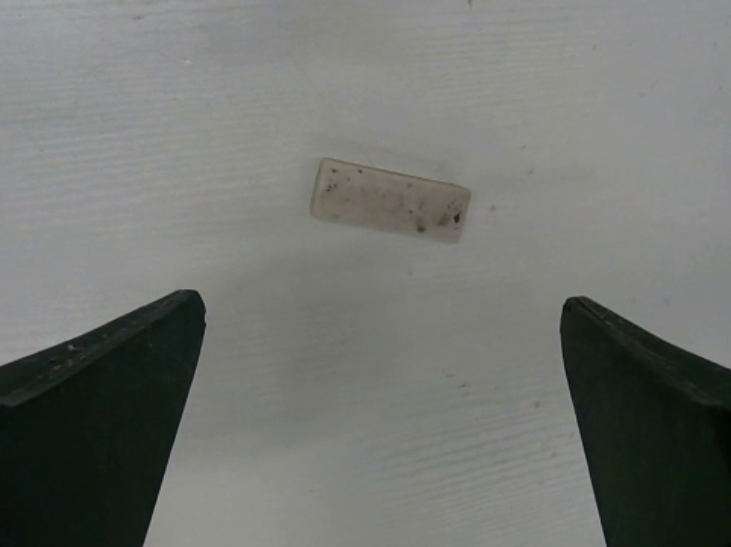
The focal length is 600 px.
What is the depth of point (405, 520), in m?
0.25
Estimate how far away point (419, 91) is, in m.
0.21
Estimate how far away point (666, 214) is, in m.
0.24
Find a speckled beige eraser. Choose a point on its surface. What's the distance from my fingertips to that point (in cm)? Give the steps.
Where the fingertips would meet: at (378, 305), depth ≈ 14.9 cm
Speckled beige eraser: at (354, 194), depth ≈ 20.0 cm
Forward = object depth − fingertip depth = 20.0 − 14.9 = 5.1 cm
Right of the fingertips ≈ -1.0 cm
Down from the fingertips ≈ -3.1 cm
Distance = √(forward² + right² + down²) = √(5.1² + (-1.0)² + (-3.1)²) = 6.1 cm
